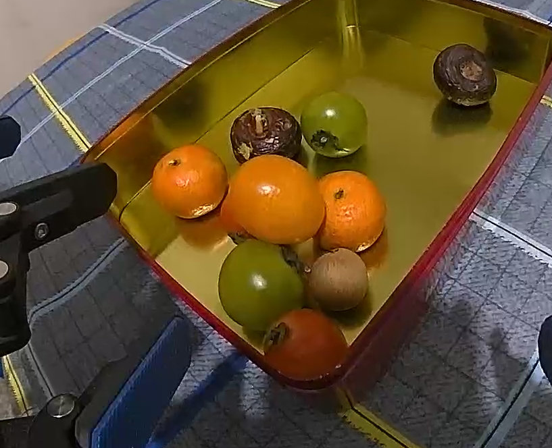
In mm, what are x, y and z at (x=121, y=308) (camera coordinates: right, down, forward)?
(-83, 45, 208)

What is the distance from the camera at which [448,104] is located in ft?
0.758

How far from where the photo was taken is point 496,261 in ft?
0.557

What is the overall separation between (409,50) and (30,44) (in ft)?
5.160

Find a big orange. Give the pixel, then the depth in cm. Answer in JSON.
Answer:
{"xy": [274, 200], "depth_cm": 15.6}

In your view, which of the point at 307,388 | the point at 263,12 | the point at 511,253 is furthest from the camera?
the point at 263,12

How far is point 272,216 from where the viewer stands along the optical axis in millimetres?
157

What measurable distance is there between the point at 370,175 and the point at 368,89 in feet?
0.244

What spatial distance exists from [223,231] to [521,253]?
0.149m

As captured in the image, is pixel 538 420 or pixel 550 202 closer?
pixel 538 420

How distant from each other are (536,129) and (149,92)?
0.952 ft

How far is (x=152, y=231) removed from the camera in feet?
0.756

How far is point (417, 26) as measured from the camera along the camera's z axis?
0.259 metres

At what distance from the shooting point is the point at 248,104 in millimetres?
273

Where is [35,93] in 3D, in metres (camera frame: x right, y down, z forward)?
(-0.281, -0.137, 0.398)

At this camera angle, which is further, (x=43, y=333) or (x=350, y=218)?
(x=43, y=333)

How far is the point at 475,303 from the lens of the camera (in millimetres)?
162

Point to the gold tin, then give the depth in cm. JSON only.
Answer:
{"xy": [205, 88], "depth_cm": 24.8}

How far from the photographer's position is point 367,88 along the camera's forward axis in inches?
10.07
